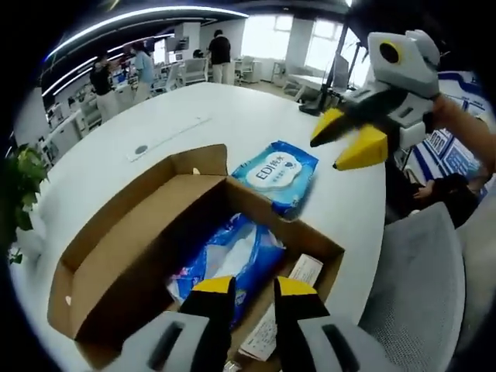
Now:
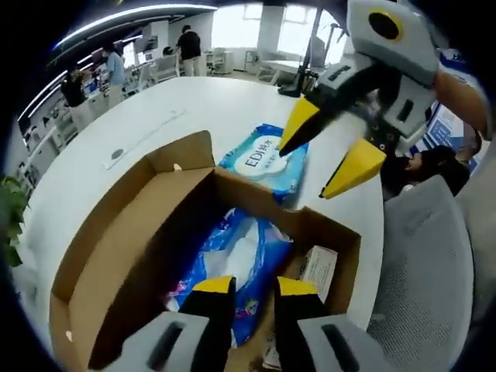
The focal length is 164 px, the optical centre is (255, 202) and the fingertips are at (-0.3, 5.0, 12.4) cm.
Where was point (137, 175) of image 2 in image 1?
[158, 173]
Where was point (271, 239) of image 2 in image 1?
[266, 243]
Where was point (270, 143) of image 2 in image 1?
[281, 159]
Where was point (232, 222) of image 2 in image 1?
[236, 225]
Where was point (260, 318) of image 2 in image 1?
[247, 310]
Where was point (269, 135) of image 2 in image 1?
[282, 151]
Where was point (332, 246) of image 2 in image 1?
[318, 257]
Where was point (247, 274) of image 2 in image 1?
[240, 269]
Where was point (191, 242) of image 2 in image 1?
[198, 237]
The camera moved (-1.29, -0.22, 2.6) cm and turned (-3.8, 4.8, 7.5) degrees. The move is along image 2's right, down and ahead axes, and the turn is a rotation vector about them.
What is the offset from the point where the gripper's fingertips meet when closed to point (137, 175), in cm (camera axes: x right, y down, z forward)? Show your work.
Match in image 1: (158, 173)
Lens distortion: too large to triangulate
Depth by eye ≈ 20.4 cm
Right of the camera ≈ -18.5 cm
Down from the camera ≈ -4.1 cm
From the fingertips = (right, down, depth) - fingertips = (-18.5, -4.1, 20.4) - (-0.3, 5.0, 12.4) = (-18.2, -9.1, 8.0) cm
Would closing now pinch that exact spot? no
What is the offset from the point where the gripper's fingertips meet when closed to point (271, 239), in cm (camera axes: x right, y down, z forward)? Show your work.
Match in image 1: (266, 243)
Lens distortion: small
Without the rotation = (266, 243) rotated by (3.8, -4.8, -7.5) degrees = (257, 231)
Parallax in x = 257 - 271 = -14 px
Pixels from centre = 257 - 255 = 2 px
Depth = (focal length · move right - pixels from centre · move ahead) / parallax = (164 · (-1.29) - 2 · 2.6) / (-14) = (-211.56 - 5.2) / (-14) = -216.76 / (-14) = 15.5 cm
Right of the camera = (x - centre x) · depth / focal length = (271 - 255) · 15.5 / 164 = 1.5 cm
Down from the camera = (y - centre y) · depth / focal length = (239 - 202) · 15.5 / 164 = 3.5 cm
From the fingertips = (right, down, depth) - fingertips = (1.5, 3.5, 15.5) - (-0.3, 5.0, 12.4) = (1.8, -1.5, 3.1) cm
Would closing now pinch that exact spot? no
